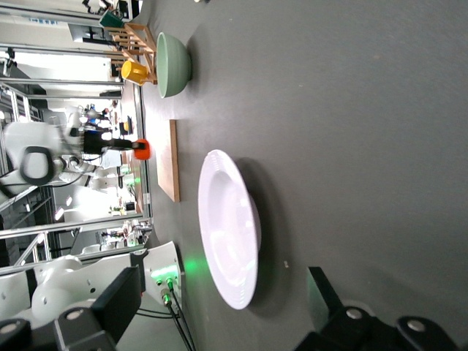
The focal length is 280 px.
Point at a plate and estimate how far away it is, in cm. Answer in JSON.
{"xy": [228, 215], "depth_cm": 44.0}
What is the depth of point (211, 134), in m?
0.51
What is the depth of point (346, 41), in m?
0.21
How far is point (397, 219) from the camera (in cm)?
18.3
